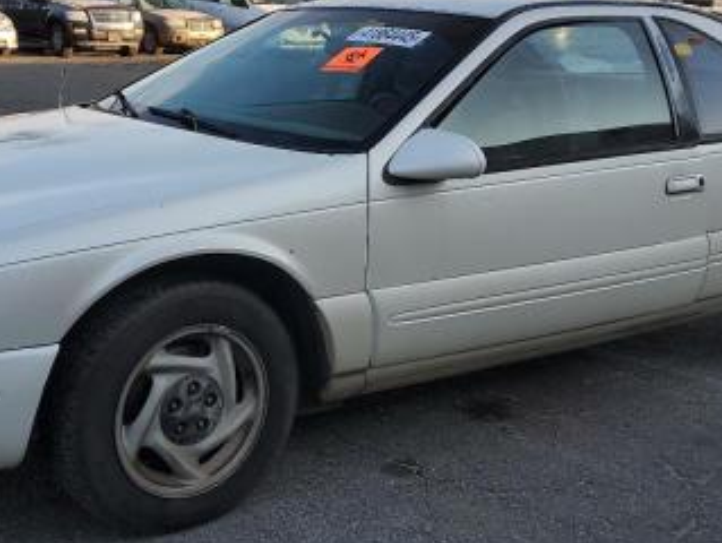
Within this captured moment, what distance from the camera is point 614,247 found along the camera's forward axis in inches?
164

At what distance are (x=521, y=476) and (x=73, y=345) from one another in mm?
1507

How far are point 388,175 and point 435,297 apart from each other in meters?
0.42

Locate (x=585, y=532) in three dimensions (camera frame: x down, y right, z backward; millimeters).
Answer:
(730, 624, -3448)

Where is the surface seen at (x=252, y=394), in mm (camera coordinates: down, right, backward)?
(341, -302, -3370)

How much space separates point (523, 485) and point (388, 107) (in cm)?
123

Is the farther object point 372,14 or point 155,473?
point 372,14

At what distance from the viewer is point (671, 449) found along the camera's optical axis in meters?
4.10

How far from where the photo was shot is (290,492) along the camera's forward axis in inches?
142

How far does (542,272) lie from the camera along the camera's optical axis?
13.0ft

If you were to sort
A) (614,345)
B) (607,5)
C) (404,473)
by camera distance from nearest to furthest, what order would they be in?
1. (404,473)
2. (607,5)
3. (614,345)

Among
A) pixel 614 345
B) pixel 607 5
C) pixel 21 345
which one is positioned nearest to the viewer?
pixel 21 345

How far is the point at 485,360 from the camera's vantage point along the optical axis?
3.97 metres

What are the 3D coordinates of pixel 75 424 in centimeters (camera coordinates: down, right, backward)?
(38, -71, -302)

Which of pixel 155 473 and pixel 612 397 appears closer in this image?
pixel 155 473

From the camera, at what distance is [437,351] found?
377 cm

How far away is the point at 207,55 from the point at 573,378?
1.88 meters

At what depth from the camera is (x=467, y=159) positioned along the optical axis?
352 cm

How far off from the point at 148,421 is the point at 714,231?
7.71ft

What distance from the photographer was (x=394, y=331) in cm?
362

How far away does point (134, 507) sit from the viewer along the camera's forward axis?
3.17 metres

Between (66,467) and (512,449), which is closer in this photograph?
(66,467)

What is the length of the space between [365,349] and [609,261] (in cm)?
105
